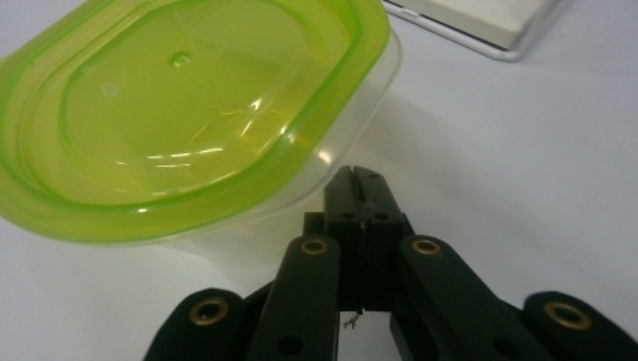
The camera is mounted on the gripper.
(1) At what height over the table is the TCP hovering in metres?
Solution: 0.016 meters
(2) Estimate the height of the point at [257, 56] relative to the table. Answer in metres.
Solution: 0.000 meters
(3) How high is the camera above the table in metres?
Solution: 0.118 meters
